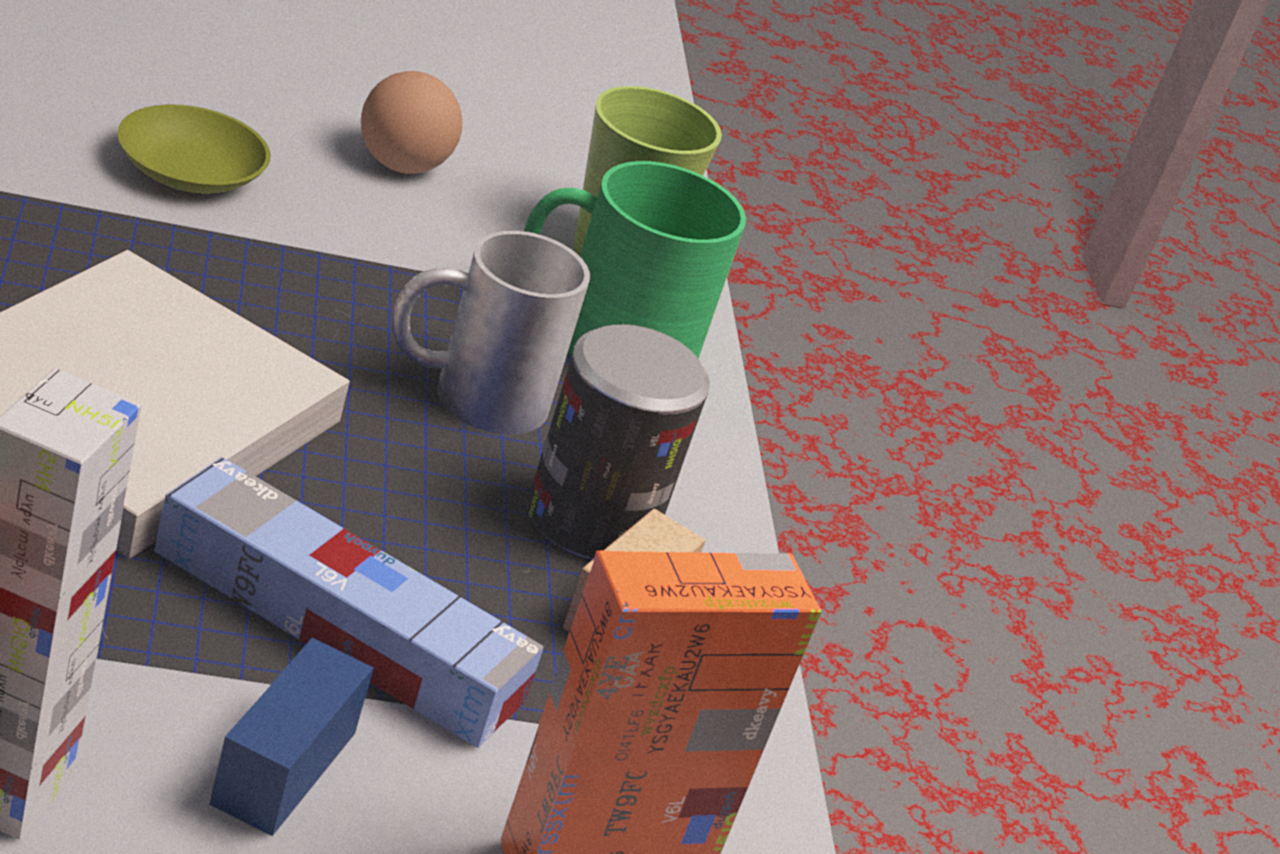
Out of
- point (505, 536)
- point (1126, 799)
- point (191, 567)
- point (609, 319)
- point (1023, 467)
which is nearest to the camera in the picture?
point (191, 567)

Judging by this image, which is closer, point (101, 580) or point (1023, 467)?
point (101, 580)

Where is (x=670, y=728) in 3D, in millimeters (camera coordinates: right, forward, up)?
(13, 960, -128)

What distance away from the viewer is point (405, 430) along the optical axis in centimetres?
126.4

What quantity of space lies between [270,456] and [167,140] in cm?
32.7

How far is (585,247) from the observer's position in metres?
1.349

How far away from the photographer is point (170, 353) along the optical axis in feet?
3.979

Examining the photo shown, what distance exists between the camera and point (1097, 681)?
8.312ft

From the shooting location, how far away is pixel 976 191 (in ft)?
11.331

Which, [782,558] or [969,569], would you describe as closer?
[782,558]

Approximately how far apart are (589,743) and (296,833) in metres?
0.148

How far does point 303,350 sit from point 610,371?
0.736 feet

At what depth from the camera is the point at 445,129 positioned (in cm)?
146.2

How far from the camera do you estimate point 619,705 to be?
0.942m

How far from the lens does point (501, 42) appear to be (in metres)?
1.691

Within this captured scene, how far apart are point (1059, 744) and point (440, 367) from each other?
1324 millimetres

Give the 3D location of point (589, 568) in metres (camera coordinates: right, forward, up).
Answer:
(-0.025, 1.140, -0.071)
